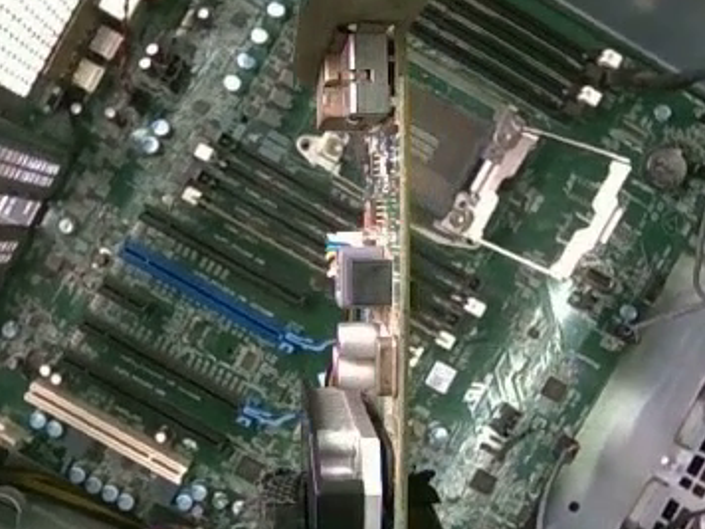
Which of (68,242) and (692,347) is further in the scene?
(692,347)

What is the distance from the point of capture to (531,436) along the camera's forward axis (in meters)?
0.394

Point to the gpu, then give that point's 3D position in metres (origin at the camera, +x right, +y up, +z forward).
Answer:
(393,300), at (0.007, -0.006, 0.139)

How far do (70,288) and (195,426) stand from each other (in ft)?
0.300

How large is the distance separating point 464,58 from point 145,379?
0.726ft

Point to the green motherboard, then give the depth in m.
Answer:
(547, 381), 0.392 m

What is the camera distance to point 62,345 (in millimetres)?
375

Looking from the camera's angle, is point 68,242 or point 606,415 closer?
point 68,242

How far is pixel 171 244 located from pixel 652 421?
0.864ft

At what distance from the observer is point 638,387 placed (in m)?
0.409

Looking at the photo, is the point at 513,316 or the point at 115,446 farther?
the point at 513,316

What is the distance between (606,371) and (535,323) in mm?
44

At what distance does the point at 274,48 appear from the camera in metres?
0.379

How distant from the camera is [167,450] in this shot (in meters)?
0.373

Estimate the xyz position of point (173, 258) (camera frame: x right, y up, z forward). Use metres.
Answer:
(-0.088, 0.003, 0.377)

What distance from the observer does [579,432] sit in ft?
1.328

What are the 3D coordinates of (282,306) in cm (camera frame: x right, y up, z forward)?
(-3.5, -2.0, 38.1)

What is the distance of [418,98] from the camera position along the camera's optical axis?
0.384 metres

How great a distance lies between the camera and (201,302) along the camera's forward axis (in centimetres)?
37.5
